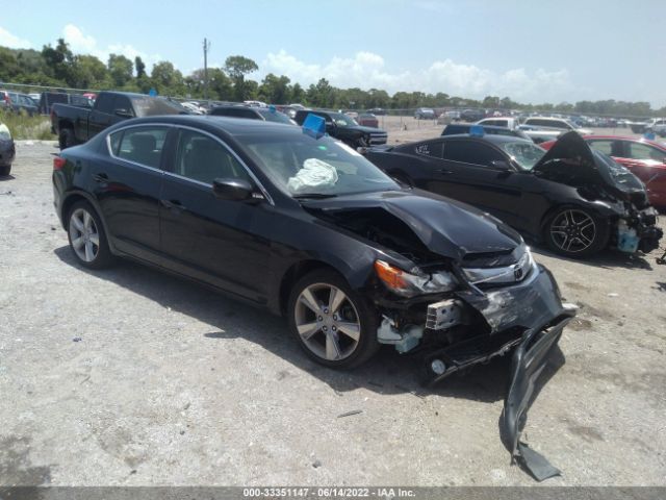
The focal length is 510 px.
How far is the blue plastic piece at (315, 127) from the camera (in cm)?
494.1
